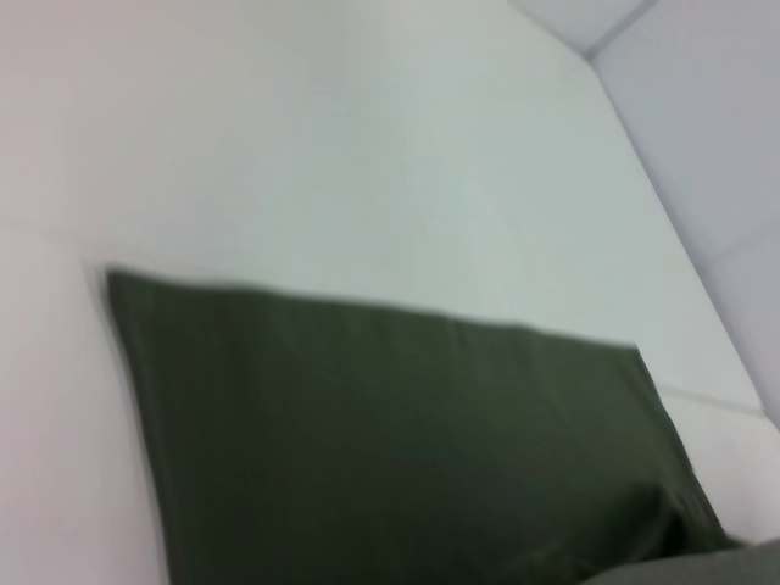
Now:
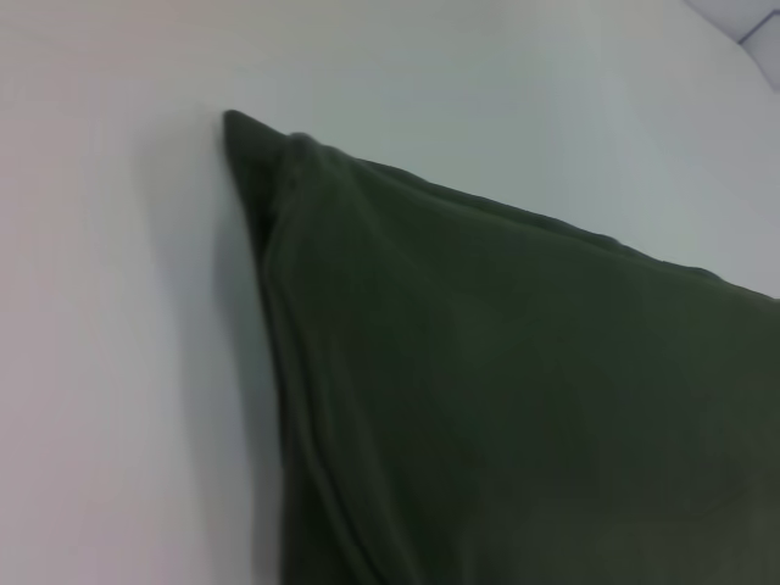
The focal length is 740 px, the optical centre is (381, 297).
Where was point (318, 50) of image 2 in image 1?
[198, 184]
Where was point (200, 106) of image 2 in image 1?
[95, 267]
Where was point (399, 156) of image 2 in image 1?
[267, 278]
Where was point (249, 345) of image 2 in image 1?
[138, 487]
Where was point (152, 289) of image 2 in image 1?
[60, 452]
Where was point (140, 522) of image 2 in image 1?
out of view
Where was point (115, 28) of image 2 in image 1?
[20, 204]
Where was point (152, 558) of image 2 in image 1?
out of view
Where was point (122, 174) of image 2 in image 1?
[32, 350]
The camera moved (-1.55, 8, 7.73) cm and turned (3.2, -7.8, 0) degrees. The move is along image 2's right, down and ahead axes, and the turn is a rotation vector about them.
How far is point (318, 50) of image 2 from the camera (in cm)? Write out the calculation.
In image 1: (198, 184)
Lens distortion: small
Corrected for the turn = (198, 184) rotated by (-3.2, 7.8, 0) degrees = (303, 228)
Disparity in y = 228 - 50 = 178 px
Pixels from centre = 228 - 297 = -69 px
Depth = (focal length × move down - pixels from centre × move ahead) / disparity = (740 × 8 - (-69) × 7.73) / 178 = (5920 - (-533.37)) / 178 = 6453.37 / 178 = 36.3 cm
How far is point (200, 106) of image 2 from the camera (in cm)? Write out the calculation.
In image 1: (95, 267)
Lens distortion: small
Corrected for the turn = (95, 267) rotated by (-3.2, 7.8, 0) degrees = (206, 309)
Disparity in y = 309 - 106 = 203 px
Pixels from centre = 309 - 297 = 12 px
Depth = (focal length × move down - pixels from centre × move ahead) / disparity = (740 × 8 - 12 × 7.73) / 203 = (5920 - 92.76) / 203 = 5827.24 / 203 = 28.7 cm
